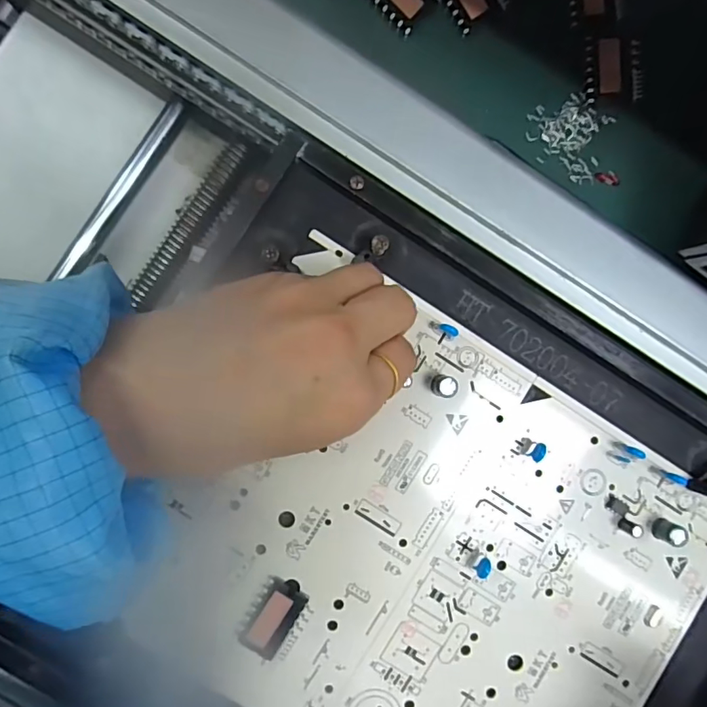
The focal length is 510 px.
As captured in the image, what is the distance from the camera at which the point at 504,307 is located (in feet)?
0.826

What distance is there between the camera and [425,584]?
0.246 metres

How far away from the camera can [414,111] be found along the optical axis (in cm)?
24.3

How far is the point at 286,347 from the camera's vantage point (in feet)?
0.521

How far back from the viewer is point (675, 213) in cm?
25.7

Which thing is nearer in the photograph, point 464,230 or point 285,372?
point 285,372

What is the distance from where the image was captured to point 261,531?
0.795ft

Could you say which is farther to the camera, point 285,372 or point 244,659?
point 244,659

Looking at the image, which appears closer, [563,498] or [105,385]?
[105,385]

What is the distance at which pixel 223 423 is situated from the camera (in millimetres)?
163

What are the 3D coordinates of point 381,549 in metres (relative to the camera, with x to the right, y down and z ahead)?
(0.013, 0.094, 0.246)

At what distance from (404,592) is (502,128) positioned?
0.232 m

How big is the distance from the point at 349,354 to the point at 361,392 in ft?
0.042

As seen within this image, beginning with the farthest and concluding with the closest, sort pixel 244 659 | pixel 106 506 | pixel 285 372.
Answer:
pixel 244 659, pixel 285 372, pixel 106 506

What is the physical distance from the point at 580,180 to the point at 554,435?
0.418ft

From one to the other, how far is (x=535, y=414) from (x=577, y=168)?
0.407 ft

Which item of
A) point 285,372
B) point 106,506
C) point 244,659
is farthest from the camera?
point 244,659

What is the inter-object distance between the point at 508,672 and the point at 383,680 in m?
0.061

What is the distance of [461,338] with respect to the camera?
25.0 centimetres

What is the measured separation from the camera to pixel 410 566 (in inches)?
9.69

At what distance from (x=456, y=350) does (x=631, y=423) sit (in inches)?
3.77

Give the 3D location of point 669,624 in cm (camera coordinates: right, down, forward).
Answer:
(15.8, 13.5, 25.4)

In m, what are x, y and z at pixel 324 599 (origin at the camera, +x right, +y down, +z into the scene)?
(-0.014, 0.117, 0.243)
